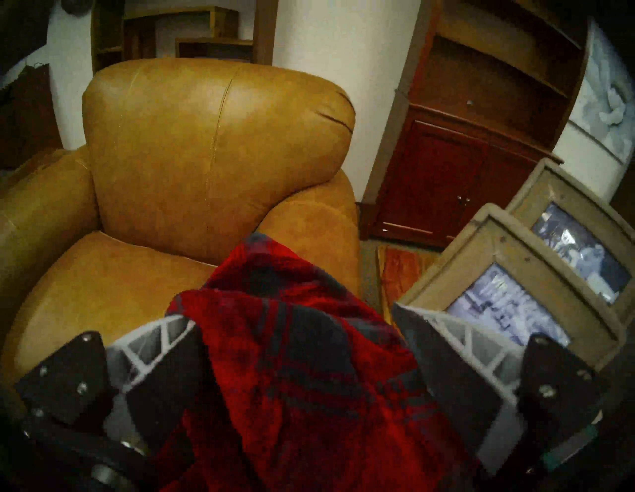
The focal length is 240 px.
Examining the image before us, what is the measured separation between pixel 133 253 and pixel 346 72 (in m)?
1.38

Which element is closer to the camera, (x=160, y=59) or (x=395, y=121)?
(x=160, y=59)

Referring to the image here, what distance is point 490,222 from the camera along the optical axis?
1.123 feet

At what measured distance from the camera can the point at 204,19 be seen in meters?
1.11

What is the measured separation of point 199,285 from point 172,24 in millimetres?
1622

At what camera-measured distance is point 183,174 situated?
54.5 cm

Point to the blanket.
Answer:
(291,360)

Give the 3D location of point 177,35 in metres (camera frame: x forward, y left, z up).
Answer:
(1.182, 0.820, 1.232)

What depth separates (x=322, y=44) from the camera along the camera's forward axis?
1.20 metres

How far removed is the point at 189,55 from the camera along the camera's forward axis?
1115mm

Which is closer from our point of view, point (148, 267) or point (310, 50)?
point (148, 267)

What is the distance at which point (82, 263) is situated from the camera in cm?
50.7

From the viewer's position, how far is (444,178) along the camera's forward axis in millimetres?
1191

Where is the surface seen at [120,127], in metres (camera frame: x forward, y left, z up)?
(0.529, 0.492, 0.291)

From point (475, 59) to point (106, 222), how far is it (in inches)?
72.44

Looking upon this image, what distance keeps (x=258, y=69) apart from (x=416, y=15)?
3.661 ft

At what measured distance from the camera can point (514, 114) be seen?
4.029ft
